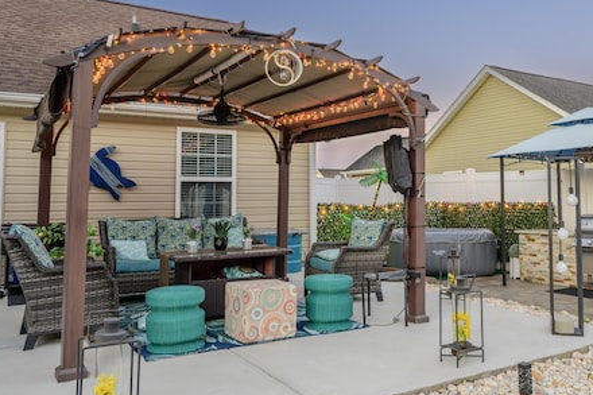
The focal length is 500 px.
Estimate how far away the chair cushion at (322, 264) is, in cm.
648.4
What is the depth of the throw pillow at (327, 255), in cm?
657.0
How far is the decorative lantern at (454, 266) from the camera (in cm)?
460.2
